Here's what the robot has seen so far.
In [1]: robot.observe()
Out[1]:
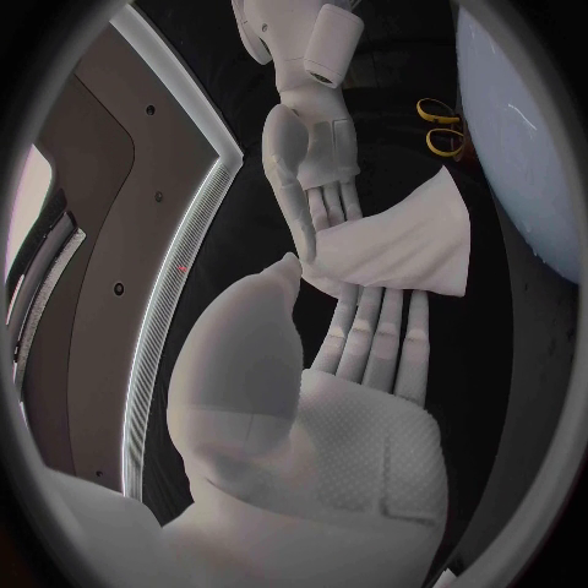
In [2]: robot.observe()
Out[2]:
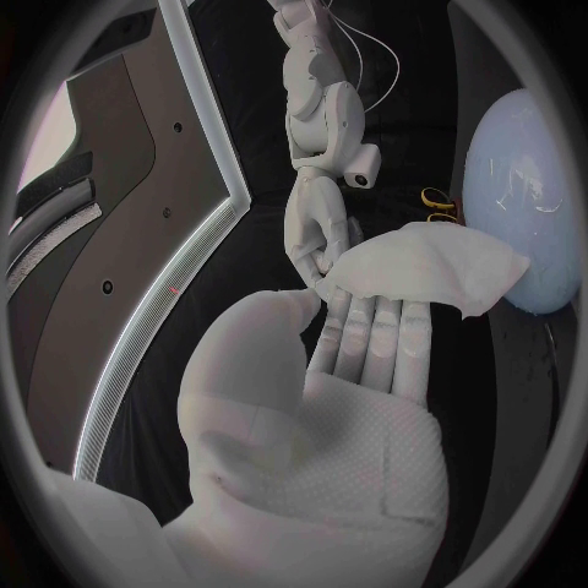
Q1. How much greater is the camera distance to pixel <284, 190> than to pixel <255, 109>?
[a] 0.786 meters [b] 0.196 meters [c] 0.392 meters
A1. c

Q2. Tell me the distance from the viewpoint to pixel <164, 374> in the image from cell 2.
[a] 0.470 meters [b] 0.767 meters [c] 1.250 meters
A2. b

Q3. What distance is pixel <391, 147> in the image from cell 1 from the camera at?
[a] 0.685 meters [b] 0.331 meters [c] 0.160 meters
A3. a

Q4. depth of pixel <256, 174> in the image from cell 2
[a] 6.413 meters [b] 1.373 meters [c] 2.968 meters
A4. b

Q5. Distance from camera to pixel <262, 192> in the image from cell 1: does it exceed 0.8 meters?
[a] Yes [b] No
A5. a

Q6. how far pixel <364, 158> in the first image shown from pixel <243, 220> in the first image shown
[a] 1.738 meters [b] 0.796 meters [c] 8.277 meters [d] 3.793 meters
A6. b

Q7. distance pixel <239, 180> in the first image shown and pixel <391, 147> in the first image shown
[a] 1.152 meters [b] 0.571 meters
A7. a

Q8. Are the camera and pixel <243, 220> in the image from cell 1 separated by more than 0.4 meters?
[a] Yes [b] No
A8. a

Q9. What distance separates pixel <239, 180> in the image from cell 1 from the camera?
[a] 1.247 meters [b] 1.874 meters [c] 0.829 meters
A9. a

